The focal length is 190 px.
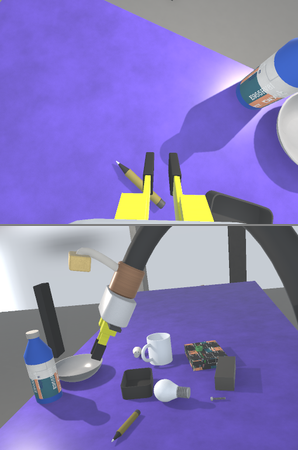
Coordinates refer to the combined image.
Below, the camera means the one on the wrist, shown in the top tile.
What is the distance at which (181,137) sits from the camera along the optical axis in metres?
0.33

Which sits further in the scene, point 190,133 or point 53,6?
point 53,6

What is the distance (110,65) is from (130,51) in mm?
49

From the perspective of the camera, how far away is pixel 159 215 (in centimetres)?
29.6

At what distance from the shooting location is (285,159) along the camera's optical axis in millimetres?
330

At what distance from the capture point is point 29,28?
1.230ft

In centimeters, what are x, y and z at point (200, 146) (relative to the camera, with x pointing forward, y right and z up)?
(32.9, 9.4, -6.2)

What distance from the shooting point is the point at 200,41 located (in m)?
1.28

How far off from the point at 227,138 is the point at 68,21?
38.3 cm

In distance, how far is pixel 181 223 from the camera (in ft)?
0.23

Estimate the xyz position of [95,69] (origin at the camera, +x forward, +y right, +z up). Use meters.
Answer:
(0.359, -0.099, 0.078)

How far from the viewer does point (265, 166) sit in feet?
1.06

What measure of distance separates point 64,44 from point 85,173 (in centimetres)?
24.5

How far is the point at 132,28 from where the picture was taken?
38.7 cm

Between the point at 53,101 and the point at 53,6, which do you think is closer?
the point at 53,101

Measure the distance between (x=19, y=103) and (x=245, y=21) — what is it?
1519mm
